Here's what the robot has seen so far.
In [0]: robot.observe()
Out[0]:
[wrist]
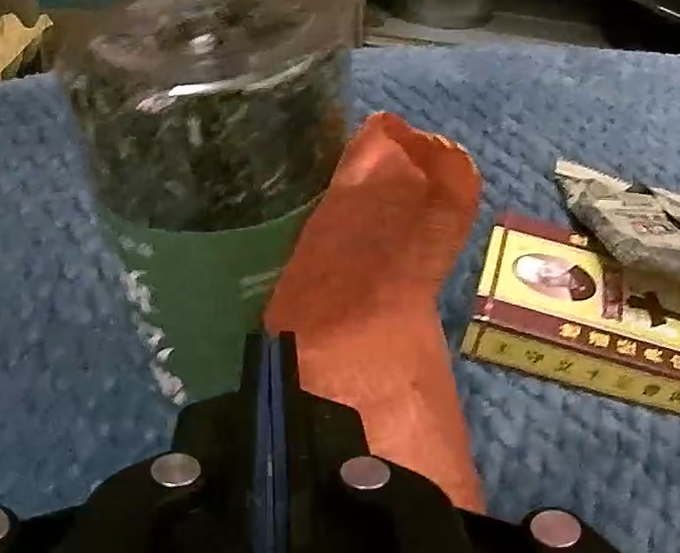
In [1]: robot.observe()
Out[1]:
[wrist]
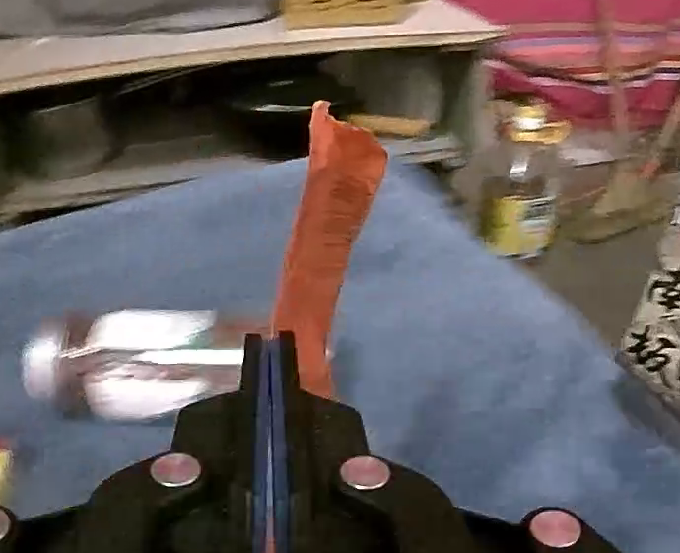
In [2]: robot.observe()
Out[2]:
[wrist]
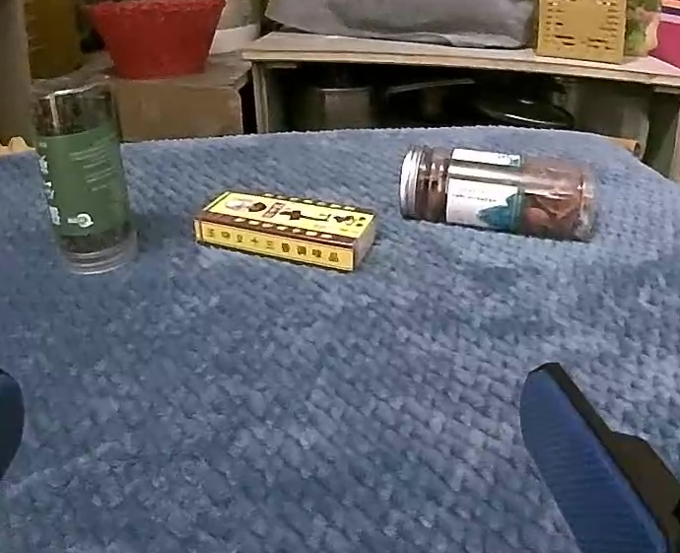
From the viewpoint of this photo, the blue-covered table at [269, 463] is twenty-five centimetres away.
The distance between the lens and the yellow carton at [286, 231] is forty-one centimetres.
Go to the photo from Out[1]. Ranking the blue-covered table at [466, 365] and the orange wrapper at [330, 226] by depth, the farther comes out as the blue-covered table.
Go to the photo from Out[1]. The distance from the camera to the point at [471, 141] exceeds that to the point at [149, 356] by sixty centimetres.
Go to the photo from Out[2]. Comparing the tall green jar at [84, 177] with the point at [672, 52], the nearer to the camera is the tall green jar at [84, 177].
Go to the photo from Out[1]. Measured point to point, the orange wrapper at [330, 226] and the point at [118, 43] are seventy-four centimetres apart.
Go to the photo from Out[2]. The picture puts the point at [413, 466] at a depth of twenty-five centimetres.
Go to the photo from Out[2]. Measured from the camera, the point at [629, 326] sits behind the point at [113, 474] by ten centimetres.
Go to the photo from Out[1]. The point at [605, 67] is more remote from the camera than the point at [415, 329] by ninety-six centimetres.
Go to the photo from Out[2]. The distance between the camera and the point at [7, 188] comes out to fifty centimetres.
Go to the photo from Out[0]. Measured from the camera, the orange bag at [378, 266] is thirteen centimetres away.
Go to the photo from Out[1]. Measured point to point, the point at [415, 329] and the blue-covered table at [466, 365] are four centimetres apart.
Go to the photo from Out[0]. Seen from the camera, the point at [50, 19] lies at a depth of fifty-seven centimetres.
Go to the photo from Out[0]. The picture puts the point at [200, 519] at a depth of eight centimetres.
